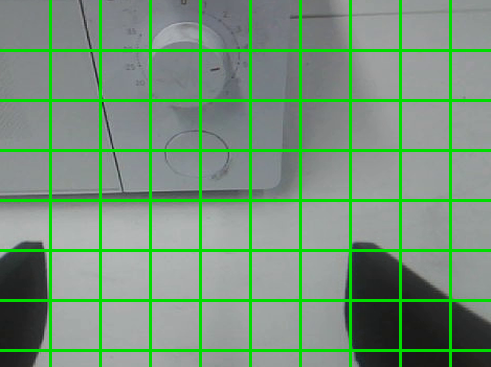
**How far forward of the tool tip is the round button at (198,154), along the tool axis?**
165 mm

